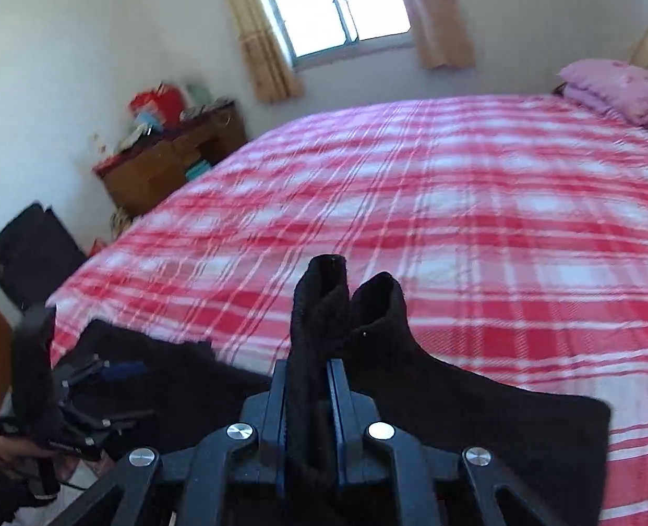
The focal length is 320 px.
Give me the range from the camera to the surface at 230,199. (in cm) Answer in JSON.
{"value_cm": 73.1}
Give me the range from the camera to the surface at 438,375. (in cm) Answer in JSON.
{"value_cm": 21.2}
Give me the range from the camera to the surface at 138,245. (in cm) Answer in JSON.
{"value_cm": 64.9}
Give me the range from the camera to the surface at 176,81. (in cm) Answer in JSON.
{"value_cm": 227.6}
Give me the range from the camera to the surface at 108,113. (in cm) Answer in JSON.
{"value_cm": 191.2}
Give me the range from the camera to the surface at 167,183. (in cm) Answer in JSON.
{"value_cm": 190.7}
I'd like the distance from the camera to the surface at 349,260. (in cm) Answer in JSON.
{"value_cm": 40.7}
